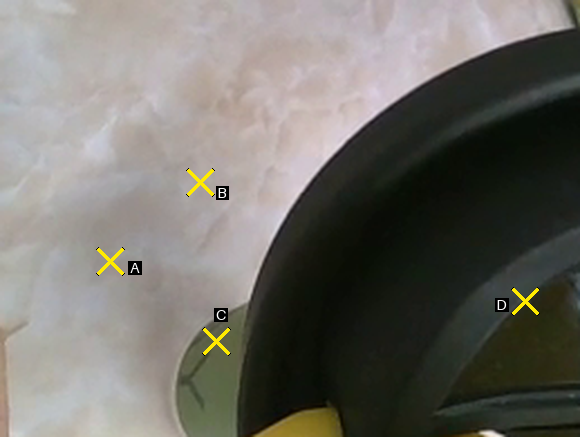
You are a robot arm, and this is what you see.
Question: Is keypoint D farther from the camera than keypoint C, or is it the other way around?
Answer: keypoint C

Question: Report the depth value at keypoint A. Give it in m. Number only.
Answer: 0.379

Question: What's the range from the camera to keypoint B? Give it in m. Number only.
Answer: 0.407

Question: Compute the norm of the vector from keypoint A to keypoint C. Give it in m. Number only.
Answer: 0.062

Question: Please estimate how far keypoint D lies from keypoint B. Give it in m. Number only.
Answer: 0.337

